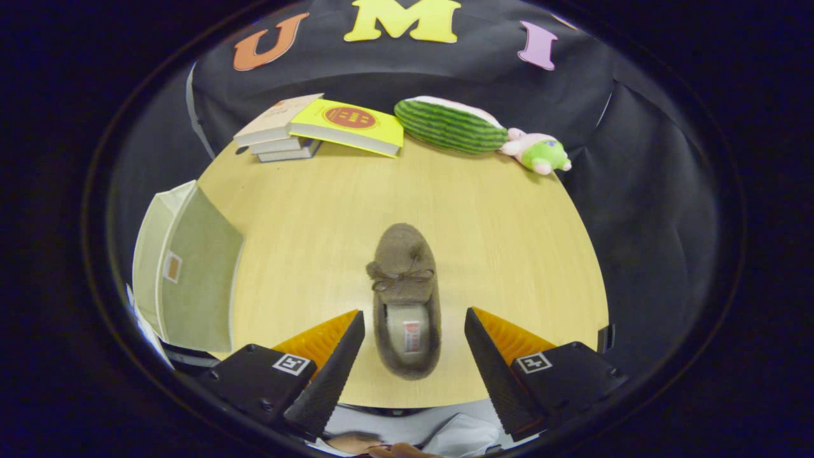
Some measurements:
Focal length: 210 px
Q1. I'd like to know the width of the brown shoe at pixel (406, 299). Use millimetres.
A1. 74 millimetres

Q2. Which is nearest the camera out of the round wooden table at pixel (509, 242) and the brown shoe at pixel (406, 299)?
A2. the brown shoe

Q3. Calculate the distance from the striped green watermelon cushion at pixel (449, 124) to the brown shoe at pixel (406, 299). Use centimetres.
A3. 42.5 centimetres

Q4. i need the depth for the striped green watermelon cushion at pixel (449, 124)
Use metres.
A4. 0.404 metres

